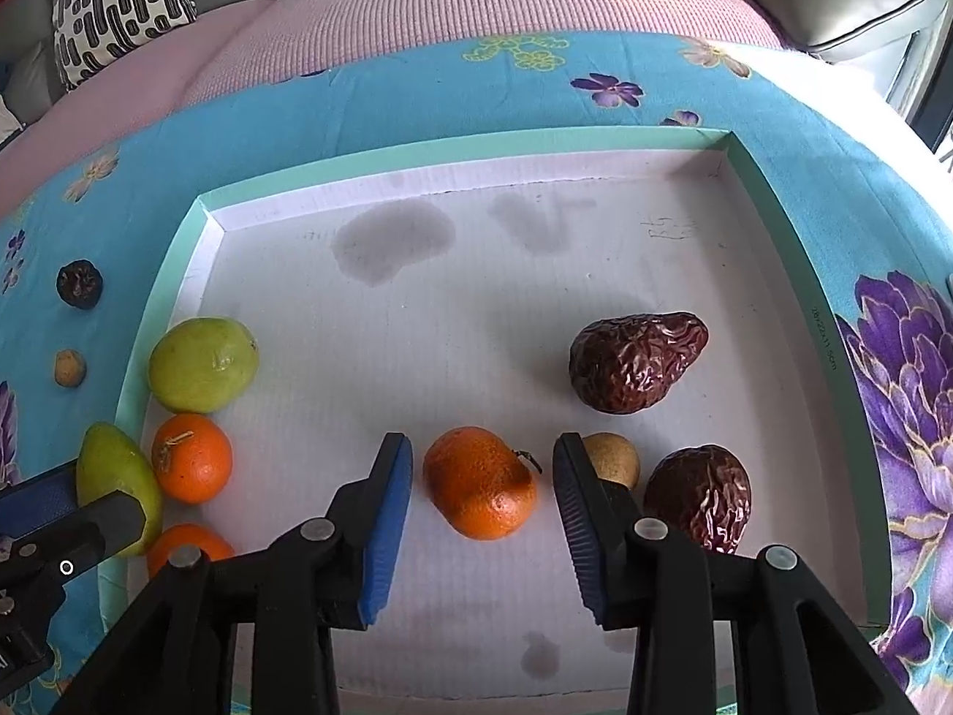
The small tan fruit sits 12.6 centimetres from the camera.
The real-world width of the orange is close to 3.6 centimetres.
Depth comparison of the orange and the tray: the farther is the tray.
